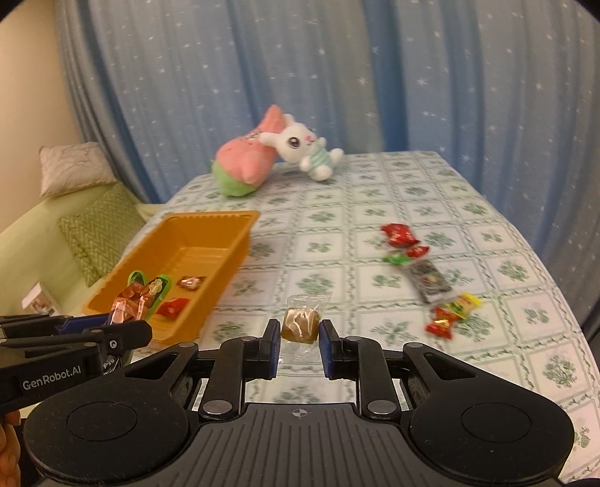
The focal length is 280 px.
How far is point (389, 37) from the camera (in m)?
0.613
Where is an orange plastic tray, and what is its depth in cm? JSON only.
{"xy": [207, 244], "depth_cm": 51.4}
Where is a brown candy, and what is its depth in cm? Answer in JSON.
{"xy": [300, 321], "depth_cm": 14.0}
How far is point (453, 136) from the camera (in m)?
0.729
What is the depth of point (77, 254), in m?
1.047
